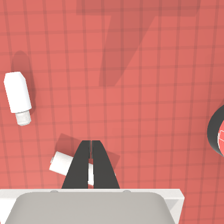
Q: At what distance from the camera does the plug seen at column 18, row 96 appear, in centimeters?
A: 14
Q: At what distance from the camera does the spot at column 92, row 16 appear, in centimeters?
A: 14
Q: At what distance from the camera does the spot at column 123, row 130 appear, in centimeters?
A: 18
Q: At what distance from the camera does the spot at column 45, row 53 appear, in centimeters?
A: 15
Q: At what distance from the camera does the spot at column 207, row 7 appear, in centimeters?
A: 16
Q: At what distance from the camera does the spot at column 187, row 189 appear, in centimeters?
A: 20
